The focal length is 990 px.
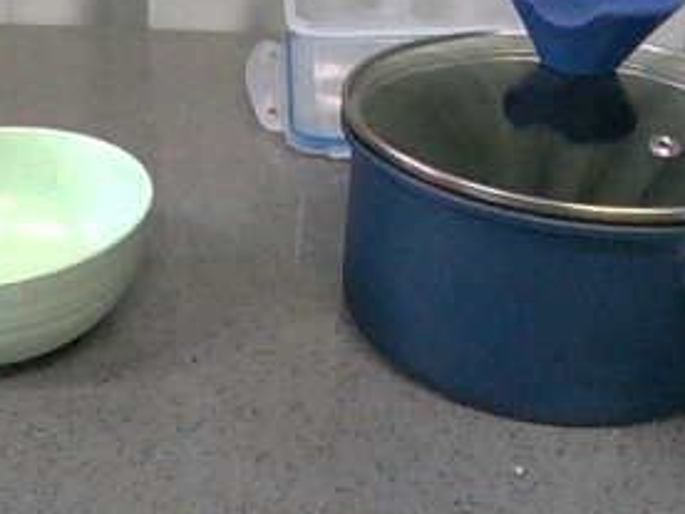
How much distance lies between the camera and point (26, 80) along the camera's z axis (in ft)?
2.09

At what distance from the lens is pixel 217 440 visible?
34.0 centimetres

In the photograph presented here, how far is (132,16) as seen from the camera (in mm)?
756

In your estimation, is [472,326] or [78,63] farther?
[78,63]

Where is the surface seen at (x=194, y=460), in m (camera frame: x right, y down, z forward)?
(-0.050, 0.069, 0.330)

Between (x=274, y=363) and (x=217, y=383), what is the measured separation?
1.00 inches

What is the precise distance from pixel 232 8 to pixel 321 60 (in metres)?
0.23

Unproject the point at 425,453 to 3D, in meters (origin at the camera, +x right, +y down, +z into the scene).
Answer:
(0.028, 0.067, 0.342)

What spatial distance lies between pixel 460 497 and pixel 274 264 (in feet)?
0.52

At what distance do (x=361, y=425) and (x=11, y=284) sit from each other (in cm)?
13.1

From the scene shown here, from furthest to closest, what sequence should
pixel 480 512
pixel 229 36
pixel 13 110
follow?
pixel 229 36, pixel 13 110, pixel 480 512

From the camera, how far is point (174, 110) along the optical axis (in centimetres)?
60.3

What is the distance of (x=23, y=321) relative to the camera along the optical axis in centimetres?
33.2

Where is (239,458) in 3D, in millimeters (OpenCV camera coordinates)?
(-35, 68, 333)

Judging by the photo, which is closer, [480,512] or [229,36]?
[480,512]

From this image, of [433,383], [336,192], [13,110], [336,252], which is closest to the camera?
[433,383]

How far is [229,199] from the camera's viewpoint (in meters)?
0.50

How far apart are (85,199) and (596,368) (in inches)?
8.64

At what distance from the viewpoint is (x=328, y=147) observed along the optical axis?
1.802ft

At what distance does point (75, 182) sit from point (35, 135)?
28 mm

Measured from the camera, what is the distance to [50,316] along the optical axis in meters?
0.34

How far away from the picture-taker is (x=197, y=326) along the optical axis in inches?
15.74

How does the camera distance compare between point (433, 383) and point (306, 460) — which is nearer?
point (306, 460)
